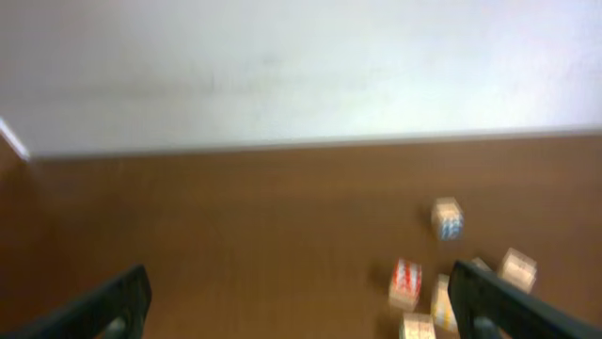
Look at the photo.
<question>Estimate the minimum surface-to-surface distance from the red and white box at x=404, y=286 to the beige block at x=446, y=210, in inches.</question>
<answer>approximately 2.4 inches</answer>
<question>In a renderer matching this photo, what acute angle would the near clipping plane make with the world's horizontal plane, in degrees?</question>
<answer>approximately 49°</answer>
